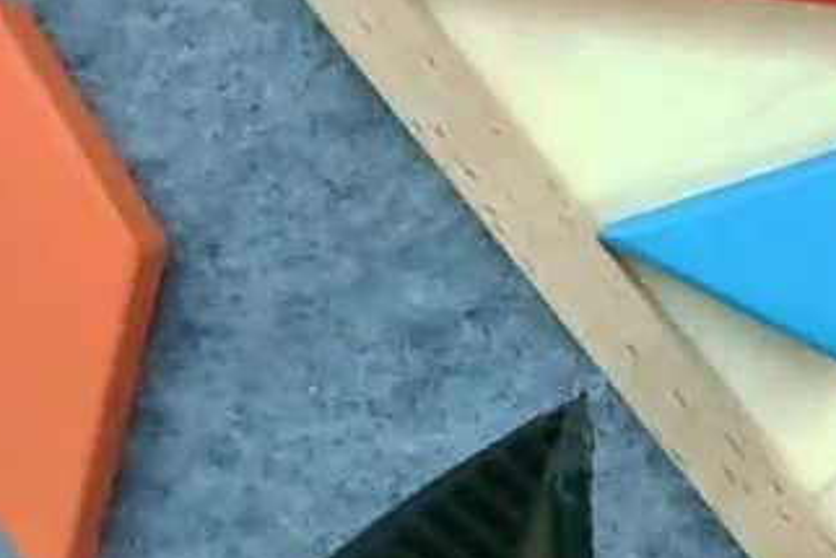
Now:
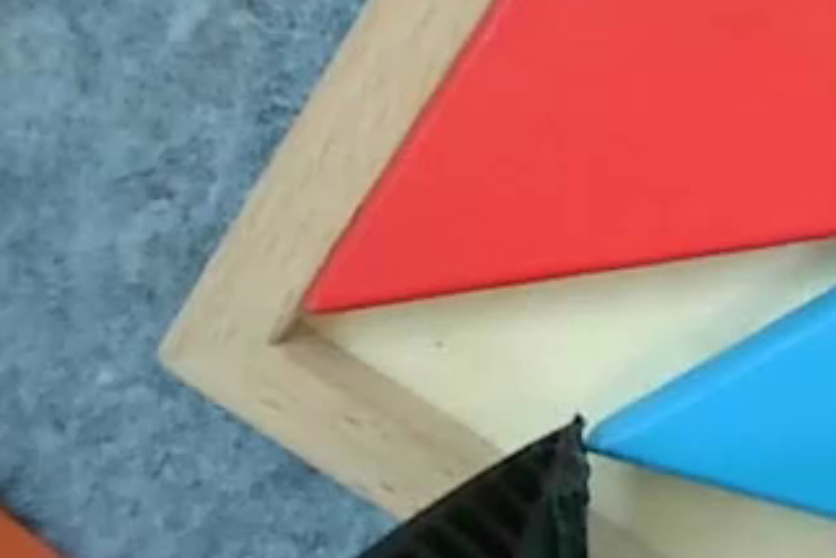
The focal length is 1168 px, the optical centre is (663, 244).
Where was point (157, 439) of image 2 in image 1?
[234, 56]
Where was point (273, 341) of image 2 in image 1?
out of view
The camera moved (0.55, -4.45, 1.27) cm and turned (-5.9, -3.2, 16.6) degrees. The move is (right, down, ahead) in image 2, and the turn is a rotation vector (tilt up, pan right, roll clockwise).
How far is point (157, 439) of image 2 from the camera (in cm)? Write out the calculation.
In image 1: (234, 56)
Lens distortion: small
With the camera's turn undone = (234, 56) rotated by (5.9, 3.2, -16.6) degrees = (247, 59)
Disparity in y = 59 - 439 = -380 px
Pixels from centre = 59 - 244 = -185 px
Depth = (focal length * move down - pixels from centre * move ahead) / disparity = (1168 * (-4.45) - (-185) * 1.27) / (-380) = (-5197.6 - (-234.95)) / (-380) = -4962.65 / (-380) = 13.1 cm
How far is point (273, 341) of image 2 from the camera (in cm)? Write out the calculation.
In image 1: out of view, so can't triangulate
Depth ≈ 11.9 cm
